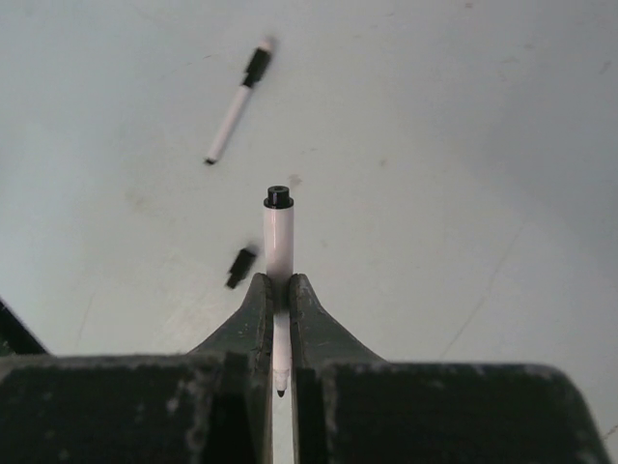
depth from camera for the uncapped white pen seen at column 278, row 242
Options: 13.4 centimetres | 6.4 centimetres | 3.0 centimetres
13.4 centimetres
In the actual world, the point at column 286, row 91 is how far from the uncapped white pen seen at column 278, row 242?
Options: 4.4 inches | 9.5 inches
9.5 inches
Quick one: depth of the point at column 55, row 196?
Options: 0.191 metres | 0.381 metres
0.381 metres
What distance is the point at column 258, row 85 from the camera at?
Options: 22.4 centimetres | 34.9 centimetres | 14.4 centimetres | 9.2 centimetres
34.9 centimetres
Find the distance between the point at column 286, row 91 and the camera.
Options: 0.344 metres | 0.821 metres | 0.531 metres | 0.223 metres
0.344 metres
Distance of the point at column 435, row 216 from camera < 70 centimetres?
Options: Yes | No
Yes
